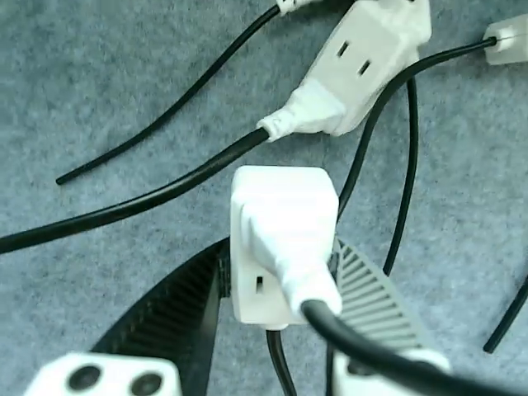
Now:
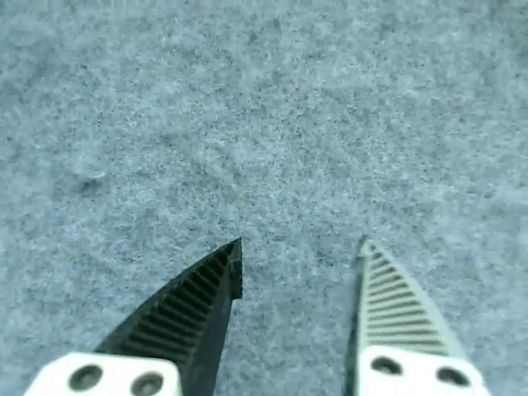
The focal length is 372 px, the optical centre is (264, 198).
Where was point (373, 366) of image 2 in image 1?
on the gripper
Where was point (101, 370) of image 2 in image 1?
on the gripper
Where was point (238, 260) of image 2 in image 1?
on the gripper
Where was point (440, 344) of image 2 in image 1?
on the gripper
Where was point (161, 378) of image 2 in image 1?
on the gripper
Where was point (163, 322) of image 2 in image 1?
on the gripper
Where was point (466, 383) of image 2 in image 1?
on the gripper
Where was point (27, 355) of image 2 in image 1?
out of view
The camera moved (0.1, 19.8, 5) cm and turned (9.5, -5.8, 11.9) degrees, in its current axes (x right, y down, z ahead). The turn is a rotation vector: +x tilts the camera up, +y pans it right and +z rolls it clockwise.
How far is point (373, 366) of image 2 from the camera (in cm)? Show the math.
Same point in image 1: it moves with the camera, so can't triangulate
Depth by eye ≈ 7.5 cm
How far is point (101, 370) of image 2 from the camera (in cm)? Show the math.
Same point in image 1: it moves with the camera, so can't triangulate
Depth by eye ≈ 7.3 cm
